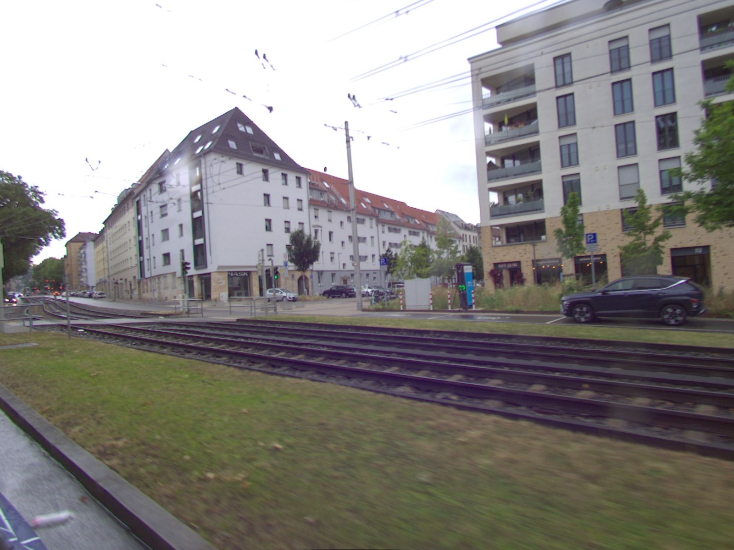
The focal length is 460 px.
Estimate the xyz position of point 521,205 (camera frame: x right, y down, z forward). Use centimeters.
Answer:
(1188, -525, 3558)

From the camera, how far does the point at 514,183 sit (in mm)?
35687

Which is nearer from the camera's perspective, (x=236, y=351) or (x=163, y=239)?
(x=236, y=351)

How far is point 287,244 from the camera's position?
5906 cm

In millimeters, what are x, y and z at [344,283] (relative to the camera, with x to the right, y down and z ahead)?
(-3425, 1158, 69810)

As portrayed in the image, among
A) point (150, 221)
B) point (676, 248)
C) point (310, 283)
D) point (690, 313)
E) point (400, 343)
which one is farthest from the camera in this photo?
point (150, 221)

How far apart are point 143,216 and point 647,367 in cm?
6953

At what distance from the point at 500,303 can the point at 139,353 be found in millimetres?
16429

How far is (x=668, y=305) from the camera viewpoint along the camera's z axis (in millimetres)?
14759

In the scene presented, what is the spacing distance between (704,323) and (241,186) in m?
47.3

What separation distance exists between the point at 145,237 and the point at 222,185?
22.2 metres

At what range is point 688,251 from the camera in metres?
30.3

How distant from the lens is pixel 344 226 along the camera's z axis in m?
70.9

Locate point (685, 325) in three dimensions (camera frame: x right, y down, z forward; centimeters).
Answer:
(994, 153, 1455)

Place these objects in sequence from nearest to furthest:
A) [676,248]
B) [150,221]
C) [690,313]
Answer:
[690,313]
[676,248]
[150,221]

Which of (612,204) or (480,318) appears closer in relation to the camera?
(480,318)

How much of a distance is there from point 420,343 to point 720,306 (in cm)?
1184

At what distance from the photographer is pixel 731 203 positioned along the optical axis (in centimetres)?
1554

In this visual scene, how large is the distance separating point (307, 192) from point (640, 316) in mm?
52242

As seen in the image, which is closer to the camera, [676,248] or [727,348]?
[727,348]

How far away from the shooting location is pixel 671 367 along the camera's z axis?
7.24 metres

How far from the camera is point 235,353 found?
38.5 ft

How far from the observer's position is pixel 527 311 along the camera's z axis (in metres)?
21.2
